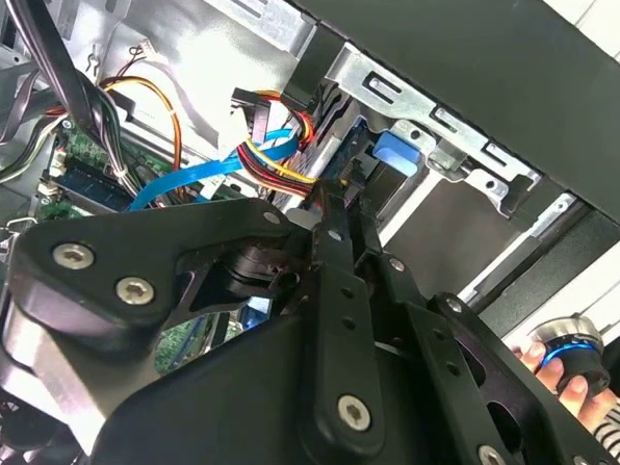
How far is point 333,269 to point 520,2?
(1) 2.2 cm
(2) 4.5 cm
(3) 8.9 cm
3
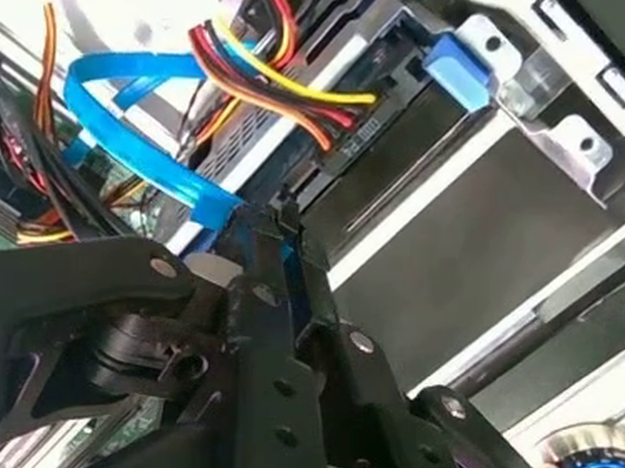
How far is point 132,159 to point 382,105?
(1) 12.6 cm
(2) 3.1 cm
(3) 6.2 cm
3
